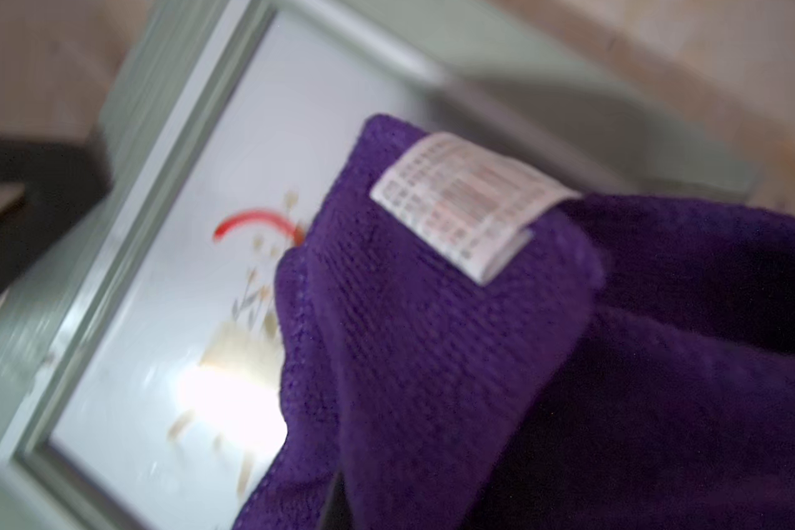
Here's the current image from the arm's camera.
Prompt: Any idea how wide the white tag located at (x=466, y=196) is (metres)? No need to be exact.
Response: 0.03 m

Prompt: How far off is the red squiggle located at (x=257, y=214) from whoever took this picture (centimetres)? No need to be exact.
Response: 13 cm

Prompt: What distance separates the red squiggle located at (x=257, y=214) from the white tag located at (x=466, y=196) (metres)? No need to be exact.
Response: 0.07 m

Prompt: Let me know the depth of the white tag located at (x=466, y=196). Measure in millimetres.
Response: 71 mm

